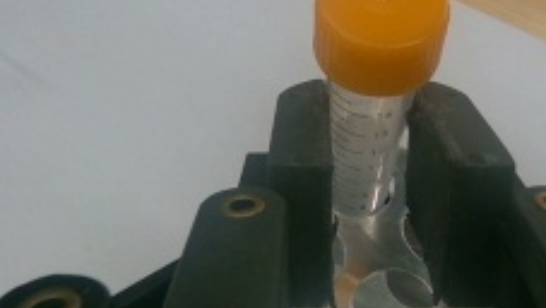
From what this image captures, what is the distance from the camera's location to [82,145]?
235 mm

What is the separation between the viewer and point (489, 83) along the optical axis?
0.817ft

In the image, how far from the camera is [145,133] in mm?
238

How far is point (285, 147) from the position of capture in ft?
0.26

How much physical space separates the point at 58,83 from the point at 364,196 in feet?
0.65

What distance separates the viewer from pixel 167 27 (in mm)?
276

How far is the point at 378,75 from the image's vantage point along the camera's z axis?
68 mm

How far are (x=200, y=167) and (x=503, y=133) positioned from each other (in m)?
0.14

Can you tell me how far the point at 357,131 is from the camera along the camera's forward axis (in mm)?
85

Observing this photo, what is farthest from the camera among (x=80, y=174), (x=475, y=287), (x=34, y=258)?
(x=80, y=174)

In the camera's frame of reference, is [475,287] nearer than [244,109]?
Yes

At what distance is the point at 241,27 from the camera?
274mm

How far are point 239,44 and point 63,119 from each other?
0.09 m

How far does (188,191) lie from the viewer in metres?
0.22

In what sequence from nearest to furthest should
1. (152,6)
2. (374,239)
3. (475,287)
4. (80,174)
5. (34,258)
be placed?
(475,287)
(374,239)
(34,258)
(80,174)
(152,6)

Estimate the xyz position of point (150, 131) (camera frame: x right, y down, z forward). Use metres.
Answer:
(-0.053, -0.010, 0.238)

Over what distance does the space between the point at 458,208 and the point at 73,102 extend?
21.3 centimetres

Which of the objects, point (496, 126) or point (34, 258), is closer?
point (34, 258)

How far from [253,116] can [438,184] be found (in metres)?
0.17

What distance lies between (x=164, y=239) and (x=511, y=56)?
192 millimetres

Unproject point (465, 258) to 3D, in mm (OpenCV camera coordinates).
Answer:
(29, 16, 77)

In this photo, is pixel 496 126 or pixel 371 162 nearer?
pixel 371 162

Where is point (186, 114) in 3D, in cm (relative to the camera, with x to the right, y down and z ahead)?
(-3.9, -1.8, 24.3)
